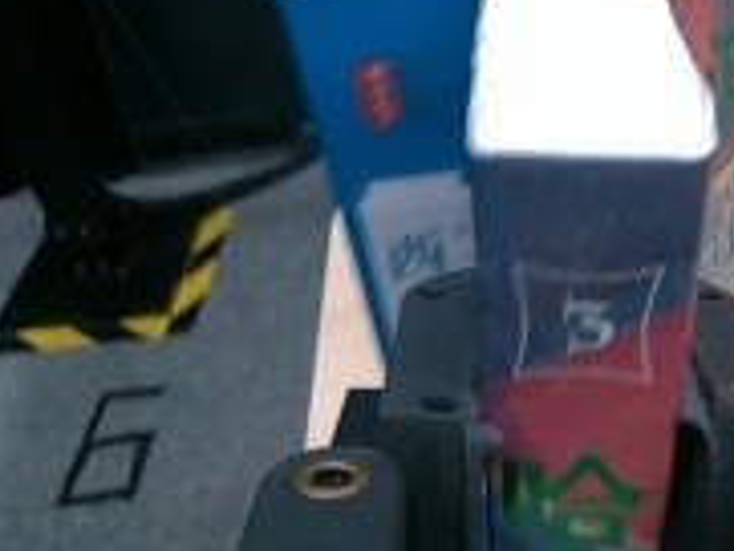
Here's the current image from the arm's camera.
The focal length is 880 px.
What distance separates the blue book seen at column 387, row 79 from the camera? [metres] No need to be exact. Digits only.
0.13
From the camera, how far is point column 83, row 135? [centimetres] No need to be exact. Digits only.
164
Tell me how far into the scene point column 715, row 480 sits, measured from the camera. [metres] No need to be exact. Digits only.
0.07
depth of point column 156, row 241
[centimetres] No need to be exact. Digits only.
165
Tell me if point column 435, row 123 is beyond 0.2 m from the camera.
No.
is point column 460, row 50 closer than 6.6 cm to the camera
No.
